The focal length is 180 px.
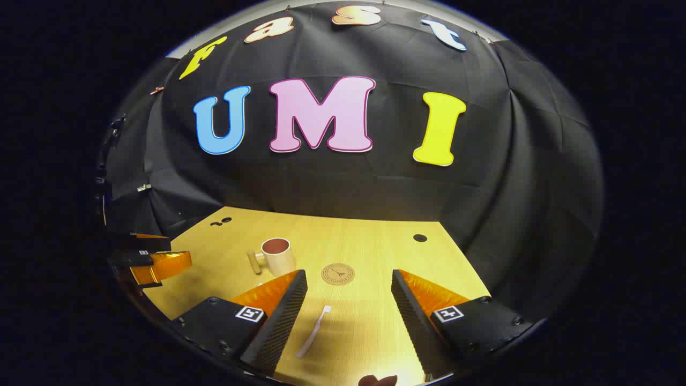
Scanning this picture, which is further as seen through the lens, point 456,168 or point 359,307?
point 456,168

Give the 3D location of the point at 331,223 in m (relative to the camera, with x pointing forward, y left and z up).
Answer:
(0.689, 0.054, -0.119)

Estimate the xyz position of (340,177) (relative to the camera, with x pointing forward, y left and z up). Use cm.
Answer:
(63.4, 1.7, 8.3)

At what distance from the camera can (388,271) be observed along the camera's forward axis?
429 millimetres

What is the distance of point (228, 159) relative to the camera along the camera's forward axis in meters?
0.591

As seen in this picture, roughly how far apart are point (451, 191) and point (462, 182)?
2.63 inches

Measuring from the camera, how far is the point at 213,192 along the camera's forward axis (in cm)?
68.8

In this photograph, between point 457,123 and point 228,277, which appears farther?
point 457,123

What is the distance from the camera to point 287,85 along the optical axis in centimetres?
44.7

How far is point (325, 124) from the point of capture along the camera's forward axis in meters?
0.530

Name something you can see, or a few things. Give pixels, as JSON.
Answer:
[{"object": "toothbrush", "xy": [314, 332]}]

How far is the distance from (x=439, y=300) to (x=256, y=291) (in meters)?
0.127

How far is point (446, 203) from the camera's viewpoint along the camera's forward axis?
0.659 meters

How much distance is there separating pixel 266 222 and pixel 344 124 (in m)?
0.528

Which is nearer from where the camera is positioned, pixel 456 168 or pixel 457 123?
pixel 457 123

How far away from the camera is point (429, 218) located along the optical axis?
27.80 inches

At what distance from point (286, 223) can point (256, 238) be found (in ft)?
0.502

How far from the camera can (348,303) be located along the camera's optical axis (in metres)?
0.325
